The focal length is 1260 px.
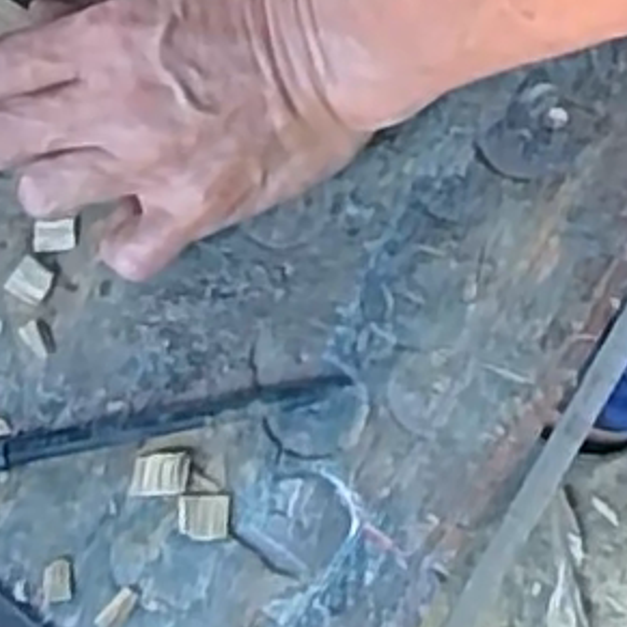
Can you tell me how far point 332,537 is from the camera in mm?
419

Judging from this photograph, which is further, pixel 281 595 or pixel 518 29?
pixel 281 595

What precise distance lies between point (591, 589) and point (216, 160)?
0.564 meters

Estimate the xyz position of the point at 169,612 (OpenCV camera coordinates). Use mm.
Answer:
(-47, 97, 415)

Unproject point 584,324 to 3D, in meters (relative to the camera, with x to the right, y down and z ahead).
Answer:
(0.093, 0.003, 0.433)

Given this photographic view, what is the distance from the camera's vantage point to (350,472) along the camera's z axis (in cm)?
42.5

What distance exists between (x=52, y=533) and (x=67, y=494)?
0.53 inches

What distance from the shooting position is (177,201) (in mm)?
410

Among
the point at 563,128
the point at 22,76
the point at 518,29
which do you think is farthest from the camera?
the point at 563,128

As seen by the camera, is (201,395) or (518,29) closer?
(518,29)

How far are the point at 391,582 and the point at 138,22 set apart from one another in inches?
7.76

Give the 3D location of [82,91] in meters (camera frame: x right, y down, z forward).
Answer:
(-0.074, -0.071, 0.400)

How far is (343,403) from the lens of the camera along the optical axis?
1.415 feet

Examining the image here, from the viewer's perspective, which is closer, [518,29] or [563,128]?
[518,29]

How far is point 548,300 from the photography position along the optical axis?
0.436 metres

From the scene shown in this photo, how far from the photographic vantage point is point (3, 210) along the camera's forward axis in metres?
0.453

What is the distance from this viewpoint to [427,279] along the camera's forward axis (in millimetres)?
441

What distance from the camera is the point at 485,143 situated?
17.88 inches

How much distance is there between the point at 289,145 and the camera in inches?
16.25

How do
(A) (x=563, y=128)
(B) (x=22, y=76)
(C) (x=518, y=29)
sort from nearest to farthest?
(C) (x=518, y=29) < (B) (x=22, y=76) < (A) (x=563, y=128)

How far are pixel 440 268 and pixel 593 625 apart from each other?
49.6 cm

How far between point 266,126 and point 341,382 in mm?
92

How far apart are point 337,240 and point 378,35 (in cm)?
10.2
